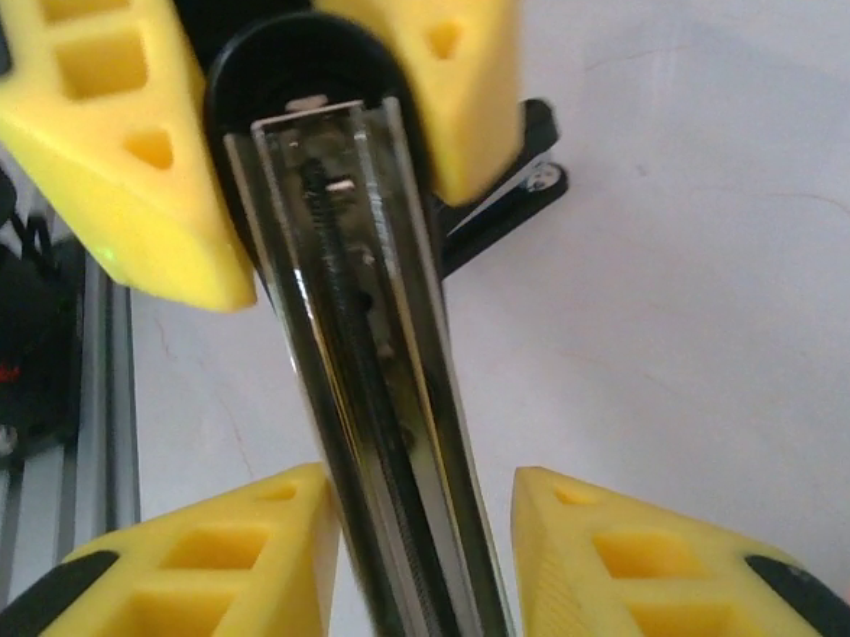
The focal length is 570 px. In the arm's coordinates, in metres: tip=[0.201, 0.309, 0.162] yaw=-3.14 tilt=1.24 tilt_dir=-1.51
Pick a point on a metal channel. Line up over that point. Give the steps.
Metal channel: pixel (29, 514)
Spot straight below the gripper: (428, 493)
Gap right in the image ≈ -0.233 m
Gap up in the image ≈ 0.074 m (measured parallel to the ground, though from here the point appears below the landing spot)
Image right, in the arm's axes = (cos(yaw), sin(yaw)) = (cos(-3.14), sin(-3.14)) = (-1.000, -0.002)
Image up, in the arm's axes = (-sin(yaw), cos(yaw)) = (0.002, -1.000)
Move = gap right × image right + gap up × image up = -0.233 × (-1.000, -0.002) + 0.074 × (0.002, -1.000) = (0.233, -0.074) m
Target = tip + move = (0.201, 0.309) + (0.233, -0.074) = (0.434, 0.235) m
Length of the move = √(0.233² + (-0.074)²) = 0.244 m
Lined up to begin with (within 0.02 m)? 0.244 ≥ 0.02, so no
